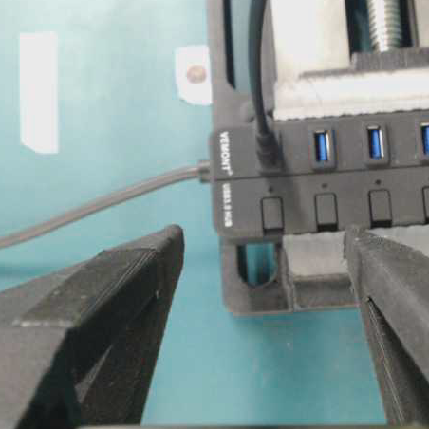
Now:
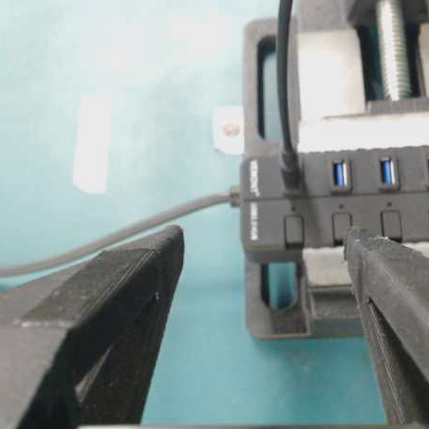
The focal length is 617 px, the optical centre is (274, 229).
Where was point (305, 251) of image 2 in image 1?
[285, 237]
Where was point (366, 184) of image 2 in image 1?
[352, 159]
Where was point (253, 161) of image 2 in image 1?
[224, 133]
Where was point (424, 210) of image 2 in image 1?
[417, 188]
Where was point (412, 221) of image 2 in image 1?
[403, 202]
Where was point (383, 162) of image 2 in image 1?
[371, 131]
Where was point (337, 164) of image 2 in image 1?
[319, 135]
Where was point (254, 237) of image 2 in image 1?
[228, 224]
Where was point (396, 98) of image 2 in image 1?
[385, 48]
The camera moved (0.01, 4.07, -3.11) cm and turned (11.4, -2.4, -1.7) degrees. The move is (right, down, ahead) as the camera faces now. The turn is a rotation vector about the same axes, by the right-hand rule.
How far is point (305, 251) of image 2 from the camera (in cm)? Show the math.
Match in image 1: (285, 237)
Lens distortion: small
Without the rotation = (285, 237) rotated by (-11.4, 2.4, 1.7) degrees = (309, 363)
Parallax in y = 363 − 251 = 112 px
Pixels from centre = 363 − 229 = 134 px
Depth = (focal length × move down − pixels from centre × move ahead) ÷ parallax = (617 × 4.07 − 134 × (-3.11)) ÷ 112 = (2511.19 − (-416.74)) ÷ 112 = 2927.93 ÷ 112 = 26.1 cm
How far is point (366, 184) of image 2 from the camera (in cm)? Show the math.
Match in image 1: (352, 159)
Lens distortion: small
Without the rotation = (352, 159) rotated by (-11.4, 2.4, 1.7) degrees = (379, 285)
Parallax in y = 285 − 184 = 101 px
Pixels from centre = 285 − 229 = 56 px
Depth = (focal length × move down − pixels from centre × move ahead) ÷ parallax = (617 × 4.07 − 56 × (-3.11)) ÷ 101 = (2511.19 − (-174.16)) ÷ 101 = 2685.35 ÷ 101 = 26.6 cm
